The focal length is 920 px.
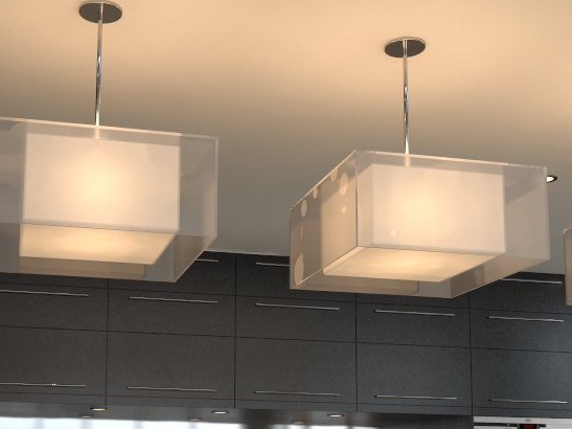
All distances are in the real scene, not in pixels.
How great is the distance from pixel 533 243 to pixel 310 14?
2.87ft

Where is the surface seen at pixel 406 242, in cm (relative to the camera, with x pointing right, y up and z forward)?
(30, -7, 241)

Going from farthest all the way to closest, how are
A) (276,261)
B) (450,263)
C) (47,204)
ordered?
(276,261)
(450,263)
(47,204)

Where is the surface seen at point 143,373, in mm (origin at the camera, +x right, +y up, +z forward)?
(-765, -849, 4891)

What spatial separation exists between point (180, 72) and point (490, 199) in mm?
1085

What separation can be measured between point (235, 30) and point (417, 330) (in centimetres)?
309

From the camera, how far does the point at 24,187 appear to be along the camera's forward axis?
2.15 metres

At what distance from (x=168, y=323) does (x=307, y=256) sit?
2444 mm

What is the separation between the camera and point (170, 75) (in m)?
3.03

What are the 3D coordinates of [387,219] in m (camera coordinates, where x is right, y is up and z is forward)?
(0.26, -0.02, 2.41)

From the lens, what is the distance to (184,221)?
7.36 ft

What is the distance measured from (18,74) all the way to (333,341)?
2814 millimetres

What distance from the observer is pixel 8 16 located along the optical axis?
2.64 meters

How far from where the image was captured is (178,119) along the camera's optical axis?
3.38 meters

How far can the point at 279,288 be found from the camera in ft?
17.3

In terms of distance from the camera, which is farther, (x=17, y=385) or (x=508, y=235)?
(x=17, y=385)

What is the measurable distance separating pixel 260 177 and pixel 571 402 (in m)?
2.75

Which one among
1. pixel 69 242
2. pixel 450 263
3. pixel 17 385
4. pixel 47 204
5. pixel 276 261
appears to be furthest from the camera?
pixel 276 261

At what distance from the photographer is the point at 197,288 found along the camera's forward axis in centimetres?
511

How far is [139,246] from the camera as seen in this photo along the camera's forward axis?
96.7 inches

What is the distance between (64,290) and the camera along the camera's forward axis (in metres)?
4.88

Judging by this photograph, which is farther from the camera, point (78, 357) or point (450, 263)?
point (78, 357)

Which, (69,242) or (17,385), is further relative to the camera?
(17,385)
